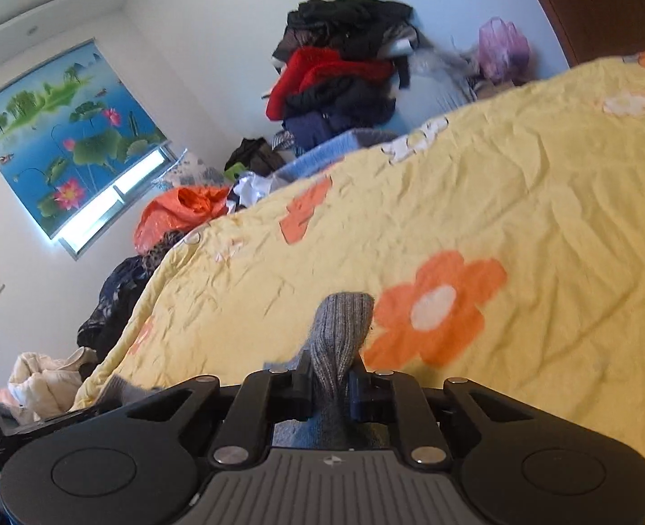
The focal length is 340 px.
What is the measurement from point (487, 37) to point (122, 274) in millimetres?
1942

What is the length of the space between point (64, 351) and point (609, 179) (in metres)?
2.39

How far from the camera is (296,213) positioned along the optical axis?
0.49 metres

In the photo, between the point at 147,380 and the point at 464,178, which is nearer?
the point at 464,178

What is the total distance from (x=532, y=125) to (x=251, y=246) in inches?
16.18

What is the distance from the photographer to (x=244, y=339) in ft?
1.09

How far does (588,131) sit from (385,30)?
164.1cm

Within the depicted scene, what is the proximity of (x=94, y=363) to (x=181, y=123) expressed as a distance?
7.874 ft

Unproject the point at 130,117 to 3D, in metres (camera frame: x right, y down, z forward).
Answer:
(-1.517, -1.154, 2.158)

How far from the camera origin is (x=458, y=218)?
253 mm

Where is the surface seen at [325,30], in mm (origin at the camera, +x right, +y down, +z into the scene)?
(7, -1178, 1411)

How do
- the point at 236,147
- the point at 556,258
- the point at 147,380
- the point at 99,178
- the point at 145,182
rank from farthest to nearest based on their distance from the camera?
1. the point at 236,147
2. the point at 145,182
3. the point at 99,178
4. the point at 147,380
5. the point at 556,258

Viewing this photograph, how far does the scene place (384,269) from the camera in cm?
26.7

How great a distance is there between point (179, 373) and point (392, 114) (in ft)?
4.93

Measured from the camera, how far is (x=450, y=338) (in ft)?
0.57

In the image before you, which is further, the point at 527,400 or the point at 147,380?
the point at 147,380

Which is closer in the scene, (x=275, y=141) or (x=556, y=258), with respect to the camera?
(x=556, y=258)

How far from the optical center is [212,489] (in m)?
0.04

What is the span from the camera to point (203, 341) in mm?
386

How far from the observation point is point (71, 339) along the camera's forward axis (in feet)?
5.40

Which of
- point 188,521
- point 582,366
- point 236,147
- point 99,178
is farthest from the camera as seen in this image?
point 236,147

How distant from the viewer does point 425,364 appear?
172 millimetres

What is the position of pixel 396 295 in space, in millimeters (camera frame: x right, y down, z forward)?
(53, 23, 235)
